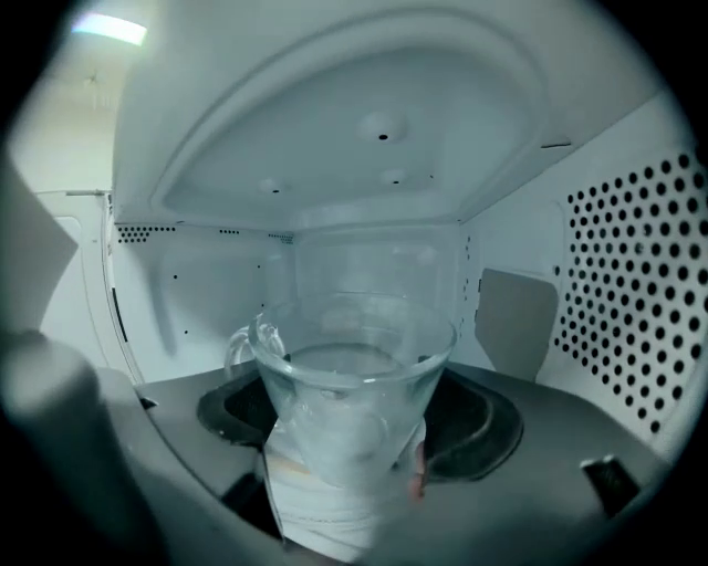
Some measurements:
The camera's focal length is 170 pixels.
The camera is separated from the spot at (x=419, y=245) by 2.843 metres.
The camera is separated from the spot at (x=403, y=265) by 3.013 metres.
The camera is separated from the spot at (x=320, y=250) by 3.644 metres.
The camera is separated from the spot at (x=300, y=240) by 3.799 metres.
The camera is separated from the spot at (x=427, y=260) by 2.828 metres.
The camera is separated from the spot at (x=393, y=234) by 2.995 metres.
